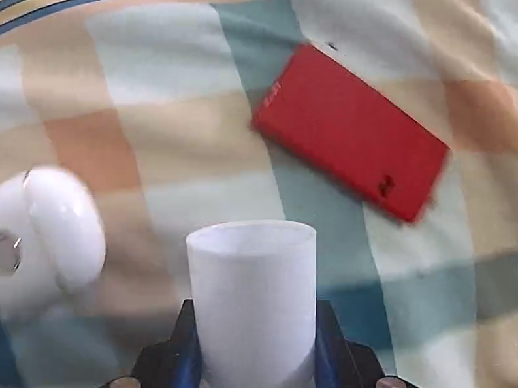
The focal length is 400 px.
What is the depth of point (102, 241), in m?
0.124
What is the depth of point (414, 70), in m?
0.129
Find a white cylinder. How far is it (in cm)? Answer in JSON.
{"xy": [252, 305], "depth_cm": 8.6}
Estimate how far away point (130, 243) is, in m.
0.130
